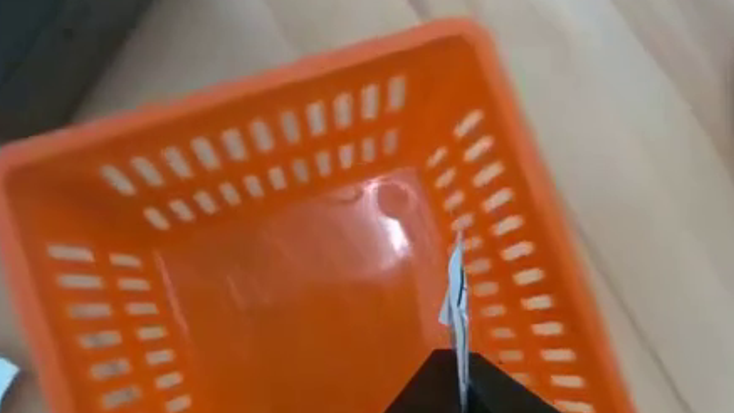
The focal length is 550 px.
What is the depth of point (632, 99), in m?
0.190
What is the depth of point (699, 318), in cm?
18.6
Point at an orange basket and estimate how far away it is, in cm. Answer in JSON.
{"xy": [227, 224], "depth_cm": 16.5}
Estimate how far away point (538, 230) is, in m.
0.119
